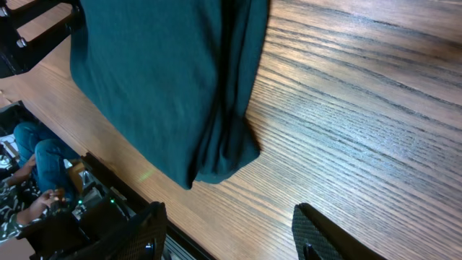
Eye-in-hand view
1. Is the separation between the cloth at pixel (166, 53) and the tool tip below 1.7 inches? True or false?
false
